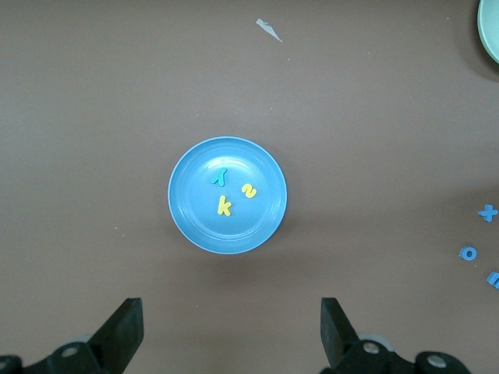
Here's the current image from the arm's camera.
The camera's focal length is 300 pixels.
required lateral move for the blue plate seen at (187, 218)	left
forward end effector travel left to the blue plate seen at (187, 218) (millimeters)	352
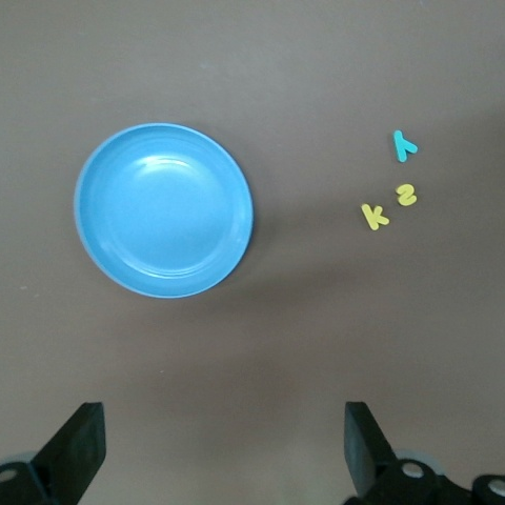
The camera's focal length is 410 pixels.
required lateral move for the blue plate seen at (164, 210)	left
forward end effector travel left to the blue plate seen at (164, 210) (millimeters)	317
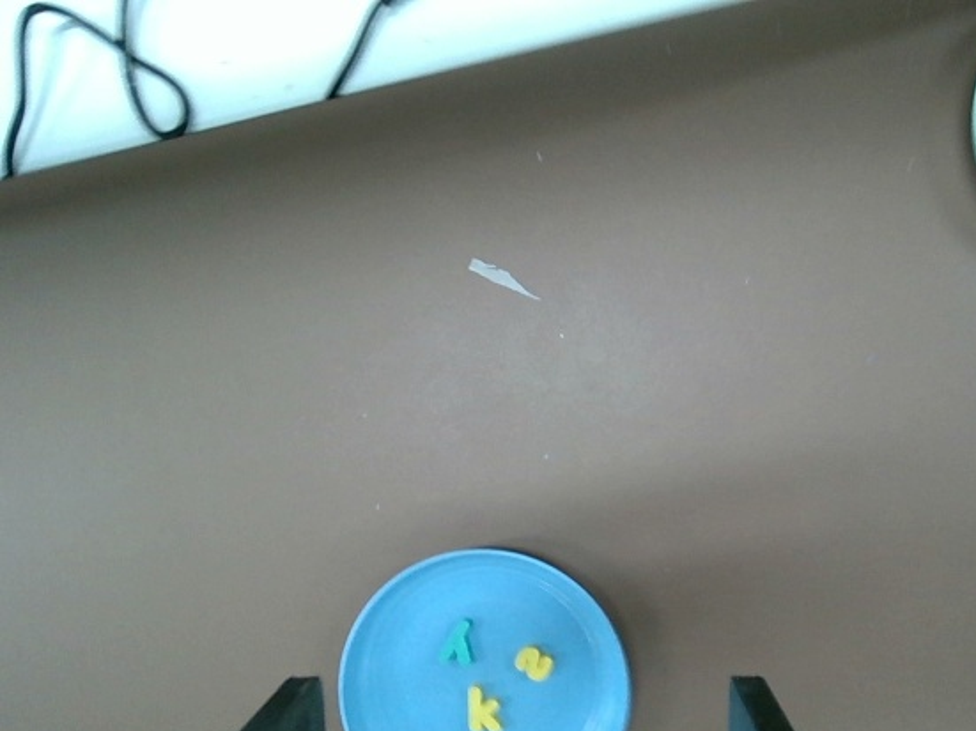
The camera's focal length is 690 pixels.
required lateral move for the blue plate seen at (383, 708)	left
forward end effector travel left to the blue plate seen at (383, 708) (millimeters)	300
